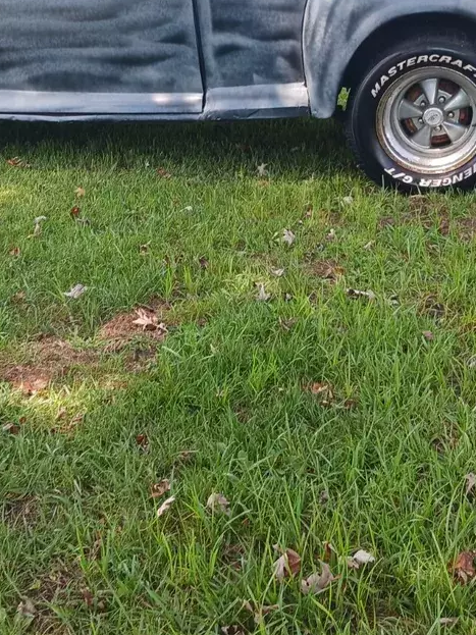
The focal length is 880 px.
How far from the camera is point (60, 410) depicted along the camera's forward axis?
279 cm

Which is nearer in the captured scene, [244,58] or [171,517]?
[171,517]

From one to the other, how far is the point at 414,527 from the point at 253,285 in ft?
4.93

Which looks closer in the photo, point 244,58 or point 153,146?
point 244,58

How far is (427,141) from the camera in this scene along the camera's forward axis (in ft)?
14.4

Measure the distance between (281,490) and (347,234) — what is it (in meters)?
1.79

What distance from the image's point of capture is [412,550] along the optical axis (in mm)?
2172

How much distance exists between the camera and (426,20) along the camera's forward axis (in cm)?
415

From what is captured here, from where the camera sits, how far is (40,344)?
10.5 feet

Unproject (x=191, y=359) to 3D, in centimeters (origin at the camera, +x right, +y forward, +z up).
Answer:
(-16, 295, -14)

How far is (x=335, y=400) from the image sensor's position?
2776 millimetres

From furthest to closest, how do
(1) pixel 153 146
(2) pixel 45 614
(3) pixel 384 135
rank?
(1) pixel 153 146 > (3) pixel 384 135 > (2) pixel 45 614

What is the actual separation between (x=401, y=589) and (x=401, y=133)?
2.79 m

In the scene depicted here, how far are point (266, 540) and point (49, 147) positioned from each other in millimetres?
3872

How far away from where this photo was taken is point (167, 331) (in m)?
3.22

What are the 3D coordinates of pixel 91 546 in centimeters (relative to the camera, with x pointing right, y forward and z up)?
(-37, 226, -57)

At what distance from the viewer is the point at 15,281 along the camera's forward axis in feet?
11.9

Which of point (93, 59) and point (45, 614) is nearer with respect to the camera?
point (45, 614)

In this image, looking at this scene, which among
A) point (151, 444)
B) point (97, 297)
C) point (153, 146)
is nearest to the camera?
point (151, 444)

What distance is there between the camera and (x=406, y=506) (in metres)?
2.30

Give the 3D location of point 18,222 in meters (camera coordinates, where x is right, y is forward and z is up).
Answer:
(-1.08, 4.29, 0.47)

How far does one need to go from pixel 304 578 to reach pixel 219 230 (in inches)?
84.8

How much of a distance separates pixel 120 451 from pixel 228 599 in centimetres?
63
